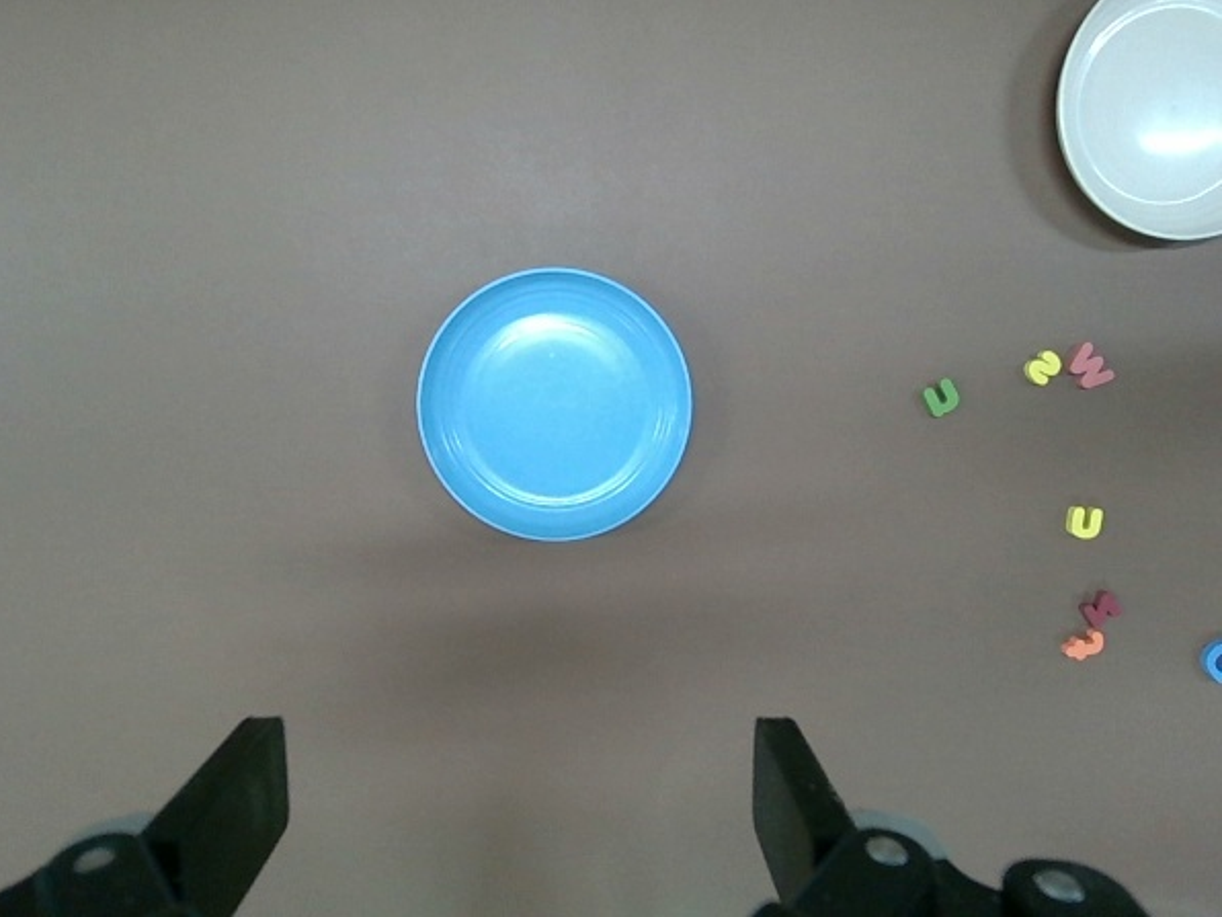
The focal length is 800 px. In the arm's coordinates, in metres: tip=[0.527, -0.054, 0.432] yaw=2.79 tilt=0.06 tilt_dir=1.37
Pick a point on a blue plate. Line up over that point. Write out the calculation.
Blue plate: pixel (554, 399)
Where the gripper would land: (553, 431)
Offset right in the picture: about 0.001 m
Offset up in the picture: about 0.024 m
Picture right, in the arm's axes = (cos(yaw), sin(yaw)) = (cos(2.79), sin(2.79)) = (-0.939, 0.344)
Picture up, in the arm's axes = (-sin(yaw), cos(yaw)) = (-0.344, -0.939)
Move = offset right * picture right + offset up * picture up = 0.001 * (-0.939, 0.344) + 0.024 * (-0.344, -0.939) = (-0.009, -0.022) m
Goal = tip + move = (0.527, -0.054) + (-0.009, -0.022) = (0.518, -0.076) m
Length of the move = sqrt((-0.009)^2 + (-0.022)^2) = 0.024 m
Lined up to begin with (within 0.02 m)? 0.024 >= 0.02, so no
